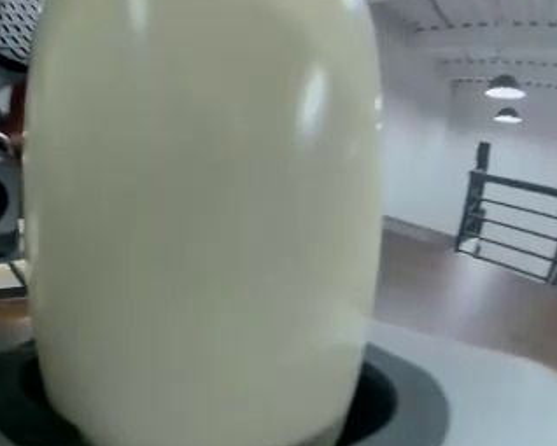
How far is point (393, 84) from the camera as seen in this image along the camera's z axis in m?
3.26

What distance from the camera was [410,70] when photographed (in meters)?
3.54

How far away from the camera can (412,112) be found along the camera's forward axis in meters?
3.84

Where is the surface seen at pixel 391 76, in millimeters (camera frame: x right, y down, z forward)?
(1565, -1831, 3180)

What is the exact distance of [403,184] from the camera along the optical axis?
13.501ft

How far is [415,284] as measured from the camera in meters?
0.74

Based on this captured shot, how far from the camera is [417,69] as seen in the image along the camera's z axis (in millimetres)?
3707

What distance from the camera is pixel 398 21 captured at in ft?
9.91

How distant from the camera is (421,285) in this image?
735 millimetres

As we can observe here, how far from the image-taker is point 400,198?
4.13 meters
